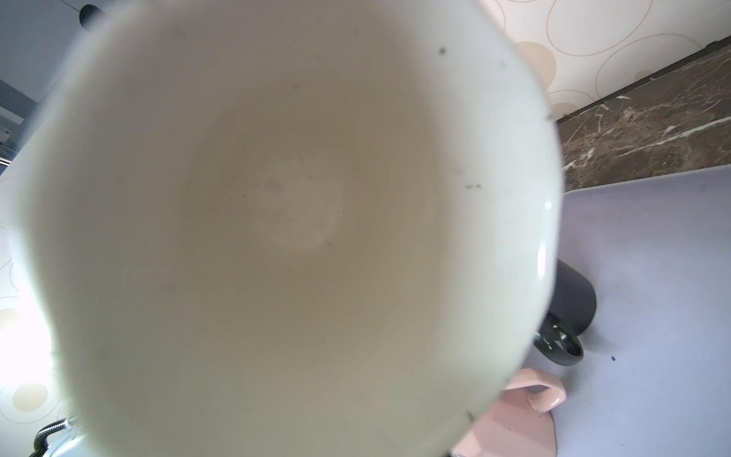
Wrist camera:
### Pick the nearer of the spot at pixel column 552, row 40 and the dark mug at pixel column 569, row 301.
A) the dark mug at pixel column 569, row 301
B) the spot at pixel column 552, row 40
A

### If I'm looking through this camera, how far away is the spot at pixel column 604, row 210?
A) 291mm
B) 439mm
A

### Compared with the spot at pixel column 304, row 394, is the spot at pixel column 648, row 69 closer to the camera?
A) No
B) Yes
A

